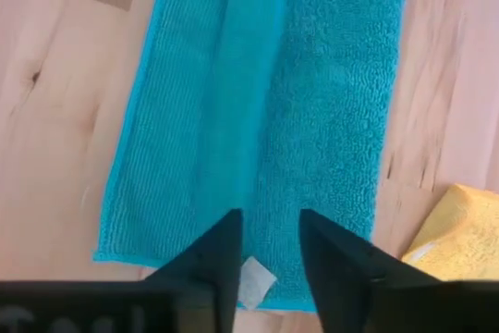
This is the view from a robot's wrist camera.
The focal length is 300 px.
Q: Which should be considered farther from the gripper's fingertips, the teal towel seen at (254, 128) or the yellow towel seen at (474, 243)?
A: The yellow towel.
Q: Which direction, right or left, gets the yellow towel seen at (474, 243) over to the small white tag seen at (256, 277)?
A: Left.
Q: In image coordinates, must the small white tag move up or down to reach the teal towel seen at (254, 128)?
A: Up.
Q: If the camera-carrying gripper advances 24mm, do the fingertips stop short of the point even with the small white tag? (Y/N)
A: Y.
